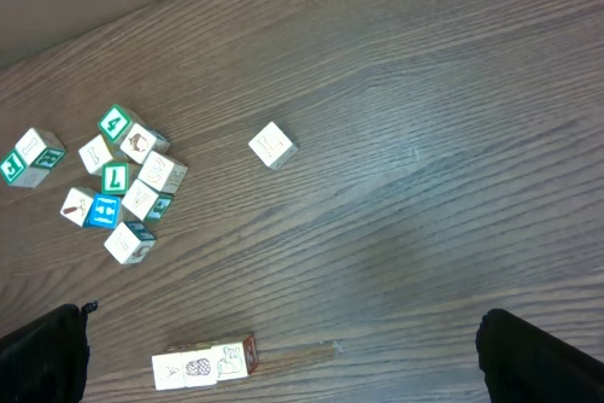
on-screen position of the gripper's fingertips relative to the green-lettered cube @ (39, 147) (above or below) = below
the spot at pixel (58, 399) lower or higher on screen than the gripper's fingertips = lower
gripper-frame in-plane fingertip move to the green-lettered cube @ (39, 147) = 0.269 meters left; 0.064 meters down
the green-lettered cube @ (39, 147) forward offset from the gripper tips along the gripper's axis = 0.315 meters
